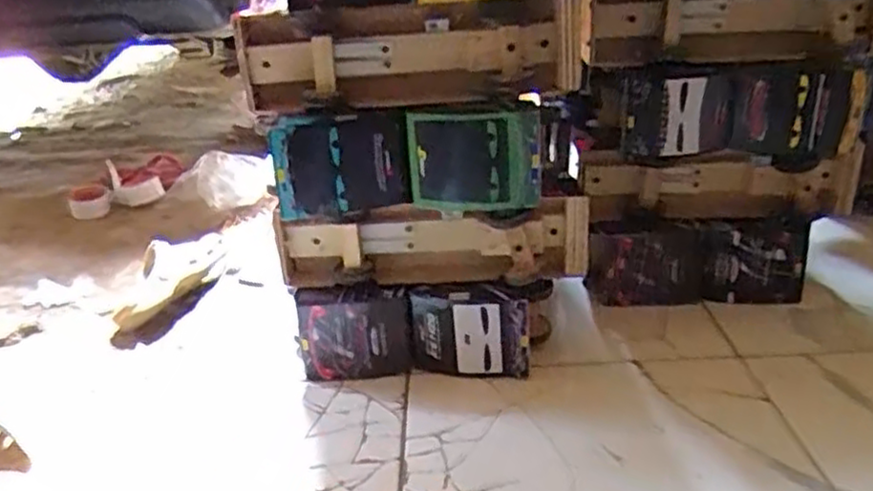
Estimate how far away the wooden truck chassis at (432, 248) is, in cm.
84.5
